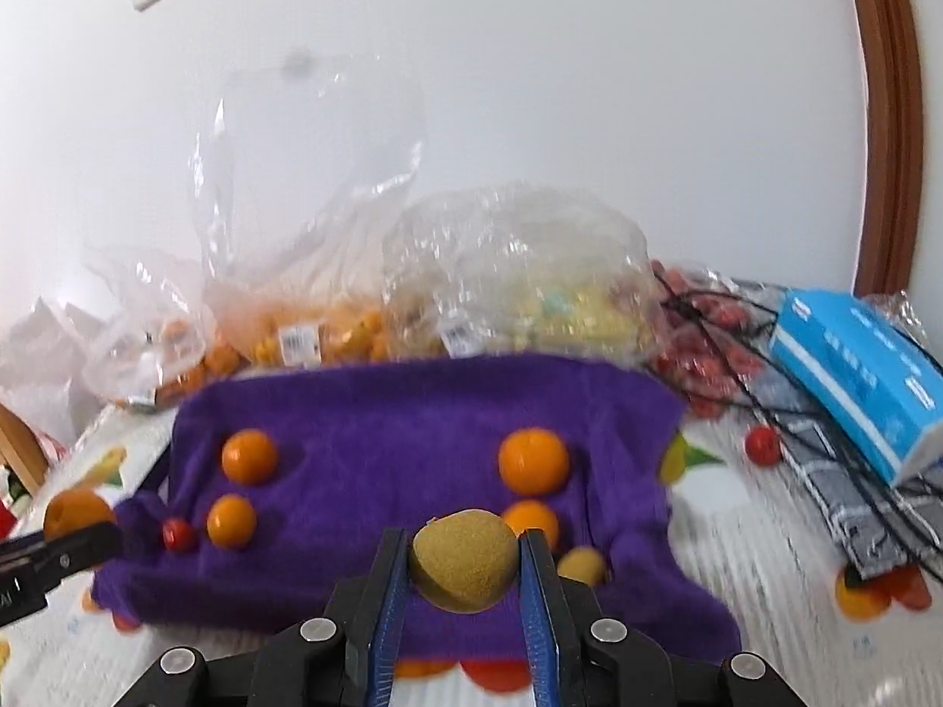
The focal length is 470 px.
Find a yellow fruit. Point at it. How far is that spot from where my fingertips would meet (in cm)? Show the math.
Where the fingertips would meet: at (466, 552), depth: about 12.9 cm
Yellow fruit: at (464, 555), depth: about 10.8 cm
Forward = object depth - fingertip depth = 10.8 - 12.9 = -2.1 cm
Right of the fingertips: about -0.1 cm
Down from the fingertips: about -0.5 cm
Distance = sqrt(forward^2 + right^2 + down^2) = sqrt((-2.1)^2 + (-0.1)^2 + (-0.5)^2) = 2.2 cm
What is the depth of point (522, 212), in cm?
21.0
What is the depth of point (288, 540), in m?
0.271
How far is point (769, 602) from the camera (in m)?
0.190
